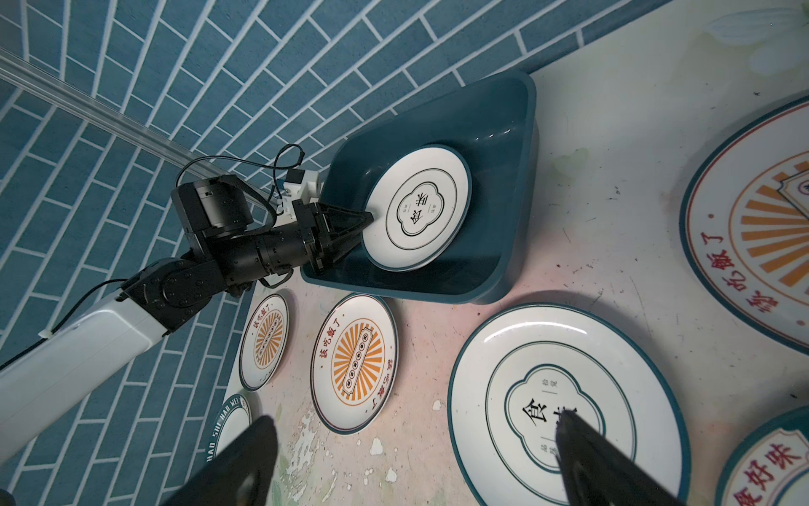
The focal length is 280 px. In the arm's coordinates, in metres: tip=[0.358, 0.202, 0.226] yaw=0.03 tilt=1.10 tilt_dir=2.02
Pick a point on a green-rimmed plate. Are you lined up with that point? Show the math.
Green-rimmed plate: pixel (546, 359)
Going straight down, the gripper lands at: (564, 426)
Offset right in the image ≈ -0.003 m
Offset up in the image ≈ 0.052 m
Image right, in the arm's axes = (cos(yaw), sin(yaw)) = (cos(0.03), sin(0.03)) = (1.000, 0.030)
Image up, in the arm's axes = (-sin(yaw), cos(yaw)) = (-0.030, 1.000)
Move = offset right * image right + offset up * image up = -0.003 * (1.000, 0.030) + 0.052 * (-0.030, 1.000) = (-0.005, 0.052) m
New position = tip + move = (0.358, 0.202) + (-0.005, 0.052) = (0.353, 0.254) m
Distance to move = sqrt((-0.005)^2 + 0.052^2) = 0.052 m
Lined up (within 0.02 m)? 0.052 >= 0.02, so no
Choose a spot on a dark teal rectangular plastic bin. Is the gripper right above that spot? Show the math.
Dark teal rectangular plastic bin: pixel (478, 120)
Going straight down, the gripper lands at: (564, 426)
Offset right in the image ≈ -0.013 m
Offset up in the image ≈ 0.330 m
Image right, in the arm's axes = (cos(yaw), sin(yaw)) = (cos(0.03), sin(0.03)) = (1.000, 0.030)
Image up, in the arm's axes = (-sin(yaw), cos(yaw)) = (-0.030, 1.000)
Move = offset right * image right + offset up * image up = -0.013 * (1.000, 0.030) + 0.330 * (-0.030, 1.000) = (-0.023, 0.330) m
New position = tip + move = (0.358, 0.202) + (-0.023, 0.330) = (0.335, 0.532) m
Distance to move = sqrt((-0.023)^2 + 0.330^2) = 0.331 m
Lined up (within 0.02 m)? 0.331 >= 0.02, so no
